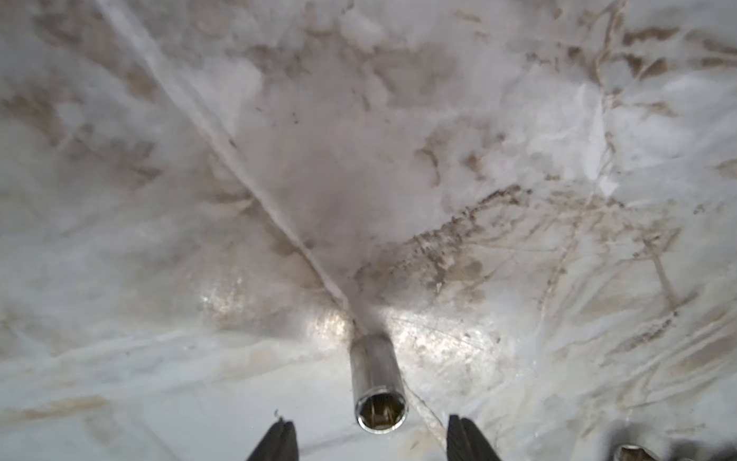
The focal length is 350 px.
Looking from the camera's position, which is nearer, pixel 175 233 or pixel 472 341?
pixel 175 233

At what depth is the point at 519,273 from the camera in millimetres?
120

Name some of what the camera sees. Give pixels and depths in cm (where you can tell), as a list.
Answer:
- chrome socket (379, 378)
- table (92, 181): 9.9 cm

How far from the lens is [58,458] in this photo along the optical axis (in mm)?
124

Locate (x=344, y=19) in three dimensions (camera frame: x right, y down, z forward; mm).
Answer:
(-6, -51, 94)

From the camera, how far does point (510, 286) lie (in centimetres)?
12.1

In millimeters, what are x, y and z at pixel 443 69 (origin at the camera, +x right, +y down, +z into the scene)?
(21, -42, 99)

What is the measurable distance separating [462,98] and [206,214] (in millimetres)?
80

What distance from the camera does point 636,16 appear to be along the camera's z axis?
100 millimetres

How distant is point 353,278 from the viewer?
0.115 m

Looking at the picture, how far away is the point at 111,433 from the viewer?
12.3 centimetres

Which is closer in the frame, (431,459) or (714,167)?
(714,167)

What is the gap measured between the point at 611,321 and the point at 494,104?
0.089 m

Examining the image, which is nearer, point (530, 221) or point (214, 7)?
point (214, 7)

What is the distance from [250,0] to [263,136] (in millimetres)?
31

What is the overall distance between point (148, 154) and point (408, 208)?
7.4 cm

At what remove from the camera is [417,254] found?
11.5 cm

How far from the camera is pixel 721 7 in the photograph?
10.2 centimetres
